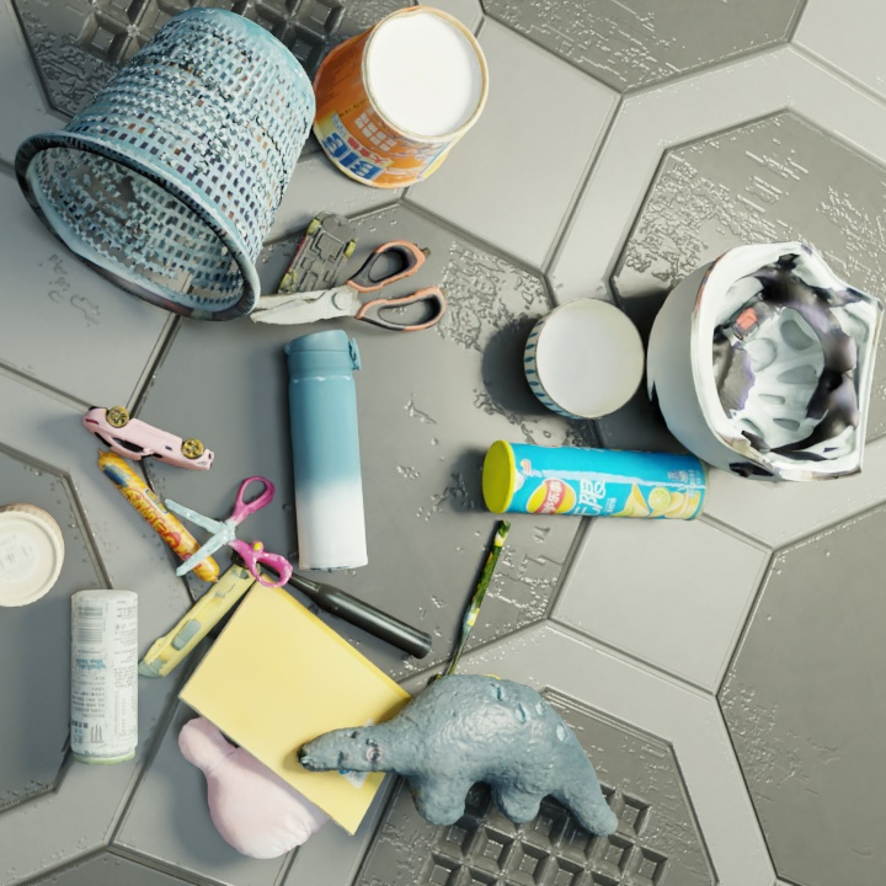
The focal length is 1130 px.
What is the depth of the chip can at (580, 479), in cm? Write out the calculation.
Edges: (482, 476), (705, 483)
Physical size parallel to the image plane ≈ 21.9 cm
Size in pixels = √((705 - 482)² + (483 - 476)²) = 223 px
Distance = focal length · physical size / size in pixels = 1130 · 21.9 / 223 = 111.0 cm
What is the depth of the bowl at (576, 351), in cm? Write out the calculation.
Edges: (523, 359), (644, 359)
Physical size parallel to the image plane ≈ 11.8 cm
Size in pixels = 644 - 523 = 121 px
Distance = focal length · physical size / size in pixels = 1130 · 11.8 / 121 = 110.2 cm
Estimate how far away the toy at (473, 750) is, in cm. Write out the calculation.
Edges: (298, 749), (595, 768)
Physical size parallel to the image plane ≈ 27.9 cm
Size in pixels = √((595 - 298)² + (768 - 749)²) = 298 px
Distance = focal length · physical size / size in pixels = 1130 · 27.9 / 298 = 105.8 cm
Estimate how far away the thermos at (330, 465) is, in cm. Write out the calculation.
Edges: (322, 331), (336, 568)
Physical size parallel to the image plane ≈ 22.1 cm
Size in pixels = √((336 - 322)² + (568 - 331)²) = 237 px
Distance = focal length · physical size / size in pixels = 1130 · 22.1 / 237 = 105.4 cm
